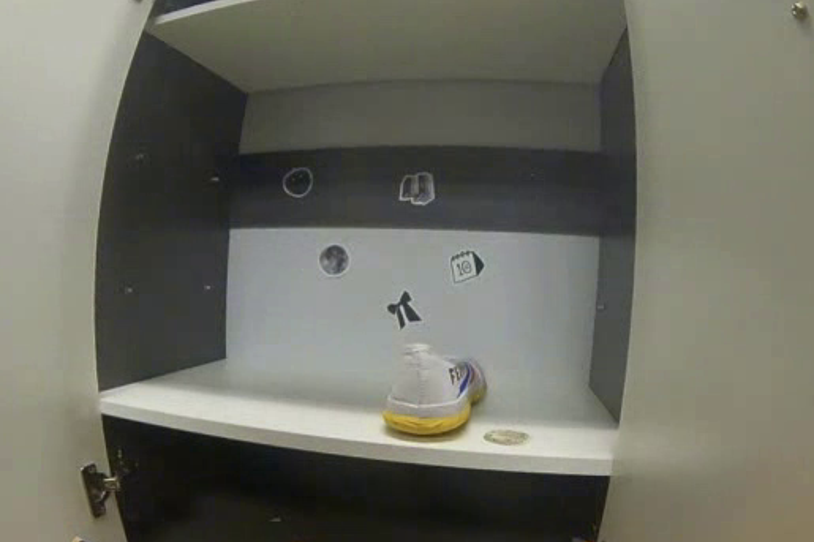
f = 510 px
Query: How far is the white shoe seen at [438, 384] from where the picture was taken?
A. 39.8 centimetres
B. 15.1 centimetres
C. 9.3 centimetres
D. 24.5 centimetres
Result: A
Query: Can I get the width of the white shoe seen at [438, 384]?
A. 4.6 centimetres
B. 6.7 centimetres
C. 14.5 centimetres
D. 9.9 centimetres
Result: B
